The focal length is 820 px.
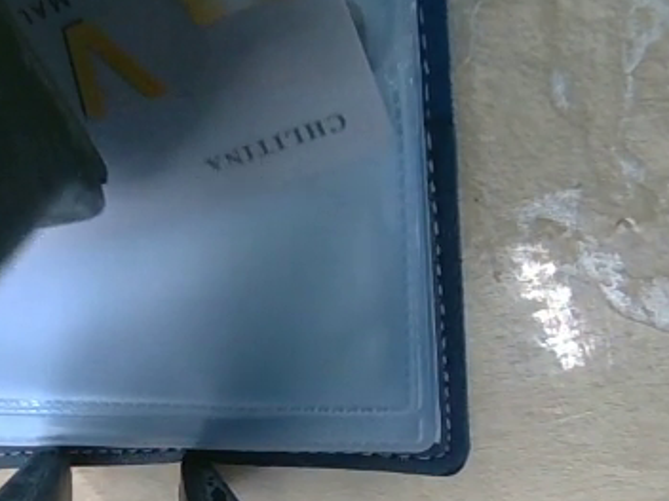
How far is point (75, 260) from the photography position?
4.42 inches

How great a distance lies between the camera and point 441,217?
0.112 m

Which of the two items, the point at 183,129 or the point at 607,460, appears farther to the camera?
the point at 607,460

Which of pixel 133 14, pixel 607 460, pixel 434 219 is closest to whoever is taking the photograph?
pixel 133 14

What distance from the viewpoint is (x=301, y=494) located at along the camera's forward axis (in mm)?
144

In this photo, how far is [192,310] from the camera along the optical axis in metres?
0.114

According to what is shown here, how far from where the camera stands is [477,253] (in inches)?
4.70

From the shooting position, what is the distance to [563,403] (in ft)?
0.423

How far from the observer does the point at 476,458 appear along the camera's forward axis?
5.34 inches

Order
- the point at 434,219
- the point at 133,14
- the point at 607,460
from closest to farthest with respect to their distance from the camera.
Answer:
the point at 133,14 < the point at 434,219 < the point at 607,460

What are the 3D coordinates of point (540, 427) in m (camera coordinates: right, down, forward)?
(0.031, 0.027, 0.131)

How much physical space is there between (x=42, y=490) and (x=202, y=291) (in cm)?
3.7

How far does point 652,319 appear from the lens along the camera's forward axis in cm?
12.1

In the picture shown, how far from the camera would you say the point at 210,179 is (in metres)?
0.105

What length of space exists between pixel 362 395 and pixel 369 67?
0.148ft

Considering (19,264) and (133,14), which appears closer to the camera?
(133,14)

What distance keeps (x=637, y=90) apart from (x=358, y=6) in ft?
0.115

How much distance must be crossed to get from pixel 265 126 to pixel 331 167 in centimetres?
1.0

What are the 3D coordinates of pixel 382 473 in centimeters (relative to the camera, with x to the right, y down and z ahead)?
(0.8, 3.8, 14.0)

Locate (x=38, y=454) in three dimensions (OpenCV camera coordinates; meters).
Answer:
(-0.050, 0.034, 0.130)

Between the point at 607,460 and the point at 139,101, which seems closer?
the point at 139,101

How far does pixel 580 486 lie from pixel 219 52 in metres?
0.089

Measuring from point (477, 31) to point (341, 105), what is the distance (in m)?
0.019
